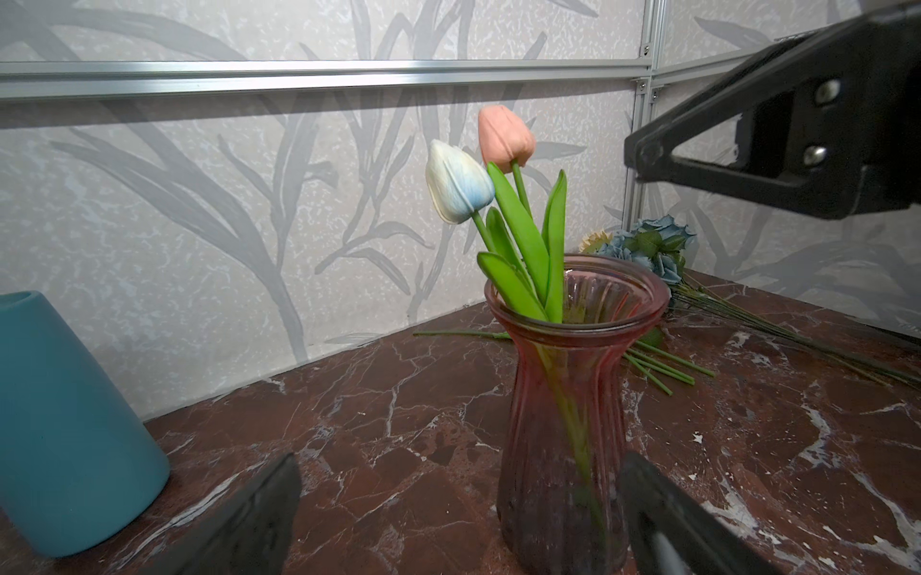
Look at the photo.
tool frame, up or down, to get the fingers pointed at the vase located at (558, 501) In the tool frame, the vertical direction toward the vase located at (558, 501) is down.
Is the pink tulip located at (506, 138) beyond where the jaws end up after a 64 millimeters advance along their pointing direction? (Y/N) Y.
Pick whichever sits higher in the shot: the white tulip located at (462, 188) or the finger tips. The white tulip located at (462, 188) is higher in the shot.
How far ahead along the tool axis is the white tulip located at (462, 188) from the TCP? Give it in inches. Around 4.5 inches forward.
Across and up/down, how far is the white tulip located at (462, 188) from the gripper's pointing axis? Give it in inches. The gripper should go 0.1 inches to the right and 2.1 inches up.
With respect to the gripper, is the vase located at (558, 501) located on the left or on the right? Right, that's it.
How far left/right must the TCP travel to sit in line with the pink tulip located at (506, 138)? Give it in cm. Best guess: 2.9 centimeters to the right.
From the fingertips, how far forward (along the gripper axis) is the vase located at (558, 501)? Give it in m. Still 0.065 meters.
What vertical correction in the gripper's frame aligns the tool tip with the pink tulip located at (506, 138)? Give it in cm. In the gripper frame, the vertical correction needed to align with the pink tulip located at (506, 138) is 7.5 centimeters up.
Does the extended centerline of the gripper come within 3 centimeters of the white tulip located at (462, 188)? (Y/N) N.
